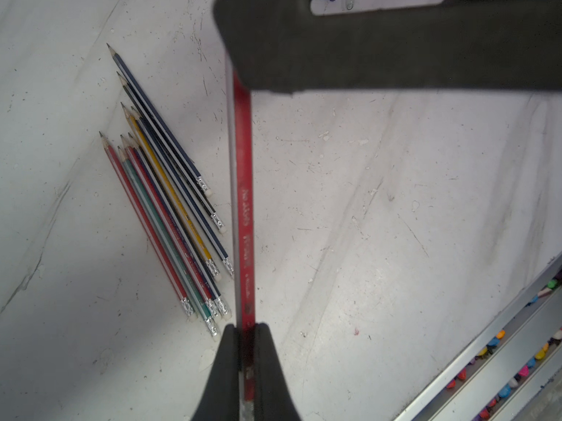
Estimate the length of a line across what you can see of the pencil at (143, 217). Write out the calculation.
True size ≈ 18.2 cm
Edges: (101, 133), (192, 315)
Size in the image = √((192 - 101)² + (315 - 133)²) = 203 px
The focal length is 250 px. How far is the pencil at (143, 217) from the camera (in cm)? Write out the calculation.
Distance = focal length · true size / size in the image = 250 · 18.2 / 203 = 22.4 cm
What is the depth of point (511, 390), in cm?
20.9
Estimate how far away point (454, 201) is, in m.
0.232
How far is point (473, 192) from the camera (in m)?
0.234
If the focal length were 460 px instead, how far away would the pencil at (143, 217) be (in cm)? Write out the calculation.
Distance = focal length · true size / size in the image = 460 · 18.2 / 203 = 41.2 cm
